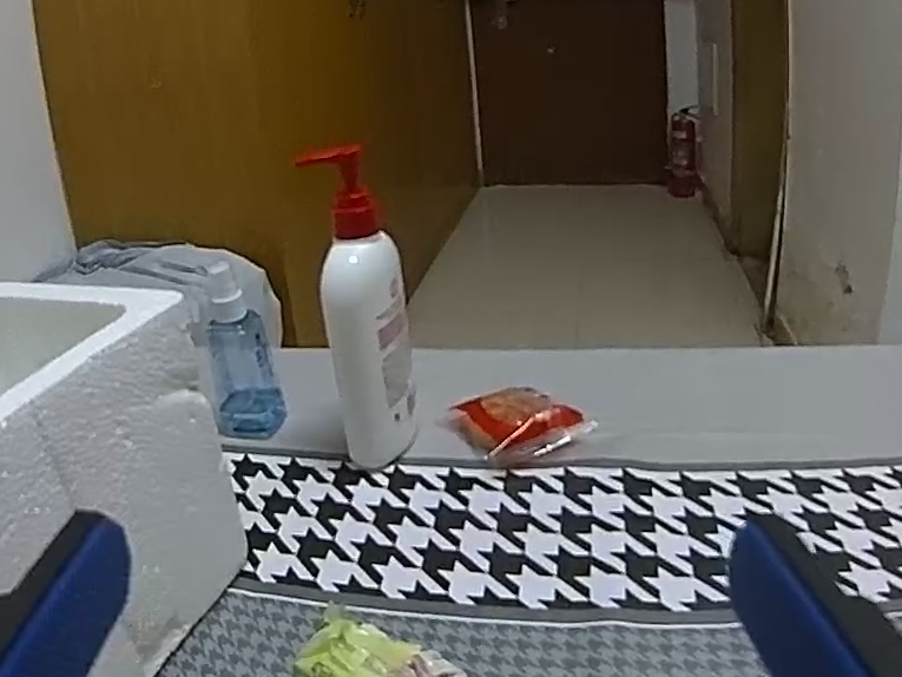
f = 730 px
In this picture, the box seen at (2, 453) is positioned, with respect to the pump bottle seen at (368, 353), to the left.
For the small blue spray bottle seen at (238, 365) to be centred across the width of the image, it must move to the right.
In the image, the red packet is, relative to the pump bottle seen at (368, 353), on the right.
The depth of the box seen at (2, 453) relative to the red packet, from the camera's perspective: closer.
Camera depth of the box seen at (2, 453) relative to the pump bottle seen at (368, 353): closer.
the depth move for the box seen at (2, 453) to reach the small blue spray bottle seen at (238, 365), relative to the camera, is farther
